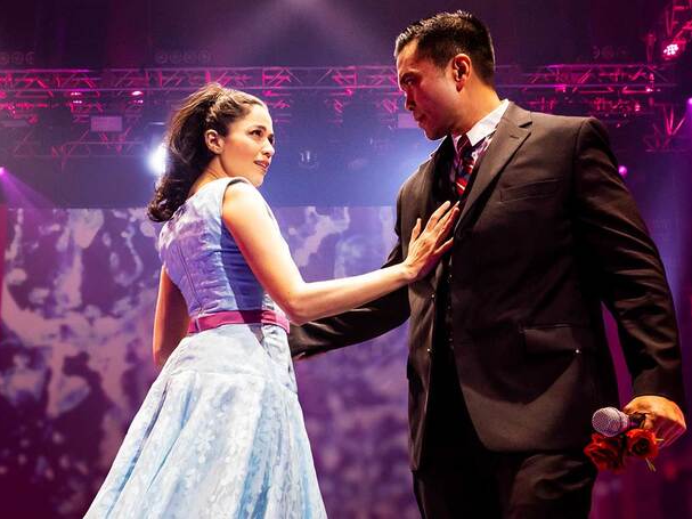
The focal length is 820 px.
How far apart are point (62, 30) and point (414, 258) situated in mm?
6599

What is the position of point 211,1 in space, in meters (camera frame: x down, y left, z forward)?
(-2.47, 1.29, 7.80)

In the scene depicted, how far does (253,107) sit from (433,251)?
0.74m

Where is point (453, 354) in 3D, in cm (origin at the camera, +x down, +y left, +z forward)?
(23, -26, 197)

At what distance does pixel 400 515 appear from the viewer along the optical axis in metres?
7.45

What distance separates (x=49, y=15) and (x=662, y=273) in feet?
23.6

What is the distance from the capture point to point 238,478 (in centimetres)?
187

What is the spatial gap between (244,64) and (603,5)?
3447 millimetres

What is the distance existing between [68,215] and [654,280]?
7.20 m

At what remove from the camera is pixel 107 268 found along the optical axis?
7926 mm

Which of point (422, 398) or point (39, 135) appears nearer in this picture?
point (422, 398)

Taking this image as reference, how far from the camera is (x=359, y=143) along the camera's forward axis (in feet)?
26.5

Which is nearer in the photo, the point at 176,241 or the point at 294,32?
the point at 176,241

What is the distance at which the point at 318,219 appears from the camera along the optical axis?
8085 millimetres

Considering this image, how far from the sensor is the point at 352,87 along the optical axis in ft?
24.9

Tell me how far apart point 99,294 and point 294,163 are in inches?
90.6

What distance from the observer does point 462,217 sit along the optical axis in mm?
2007

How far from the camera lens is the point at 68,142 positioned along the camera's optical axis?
26.6ft

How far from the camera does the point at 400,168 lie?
27.2 feet

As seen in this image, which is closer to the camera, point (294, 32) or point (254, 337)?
point (254, 337)

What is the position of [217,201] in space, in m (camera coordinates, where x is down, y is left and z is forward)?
(-0.15, 0.34, 2.16)
